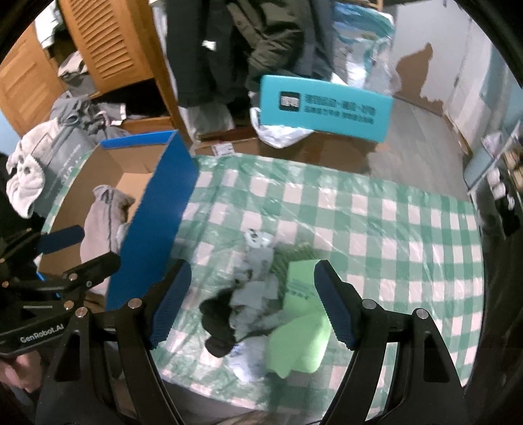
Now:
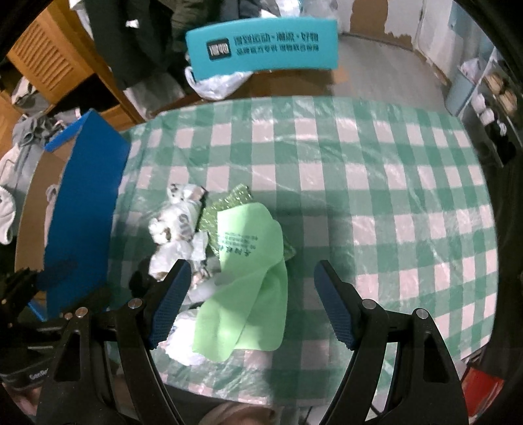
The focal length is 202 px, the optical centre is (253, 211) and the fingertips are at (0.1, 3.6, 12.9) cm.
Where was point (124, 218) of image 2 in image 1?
[192, 245]
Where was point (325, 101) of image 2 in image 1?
[377, 183]
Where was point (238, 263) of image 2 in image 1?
[299, 304]
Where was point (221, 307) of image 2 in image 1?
[284, 337]
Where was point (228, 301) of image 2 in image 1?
[290, 333]
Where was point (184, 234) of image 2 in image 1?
[262, 275]
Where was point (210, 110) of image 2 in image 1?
[284, 167]
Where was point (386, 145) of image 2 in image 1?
[413, 226]
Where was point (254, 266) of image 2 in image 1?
[310, 308]
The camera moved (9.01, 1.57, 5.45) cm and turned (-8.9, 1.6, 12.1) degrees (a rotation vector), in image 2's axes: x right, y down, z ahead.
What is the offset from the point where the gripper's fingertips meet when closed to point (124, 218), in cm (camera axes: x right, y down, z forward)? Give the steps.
In image 1: (192, 245)
Lens distortion: too large to triangulate
Depth by eye ≈ 24.8 cm
Right of the camera ≈ -18.5 cm
Down from the camera ≈ 1.0 cm
From the fingertips = (right, down, depth) - fingertips = (-18.5, 1.0, 24.8) - (0.1, 3.6, 12.9) = (-18.6, -2.6, 11.9) cm
Between the fingers? no
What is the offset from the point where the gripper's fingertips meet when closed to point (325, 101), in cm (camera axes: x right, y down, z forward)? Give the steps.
In image 1: (377, 183)
Lens distortion: too large to triangulate
Depth by eye ≈ 24.8 cm
Right of the camera ≈ 10.4 cm
Down from the camera ≈ -15.9 cm
From the fingertips = (right, down, depth) - fingertips = (10.4, -15.9, 24.8) - (0.1, 3.6, 12.9) = (10.3, -19.5, 11.9) cm
Between the fingers? no
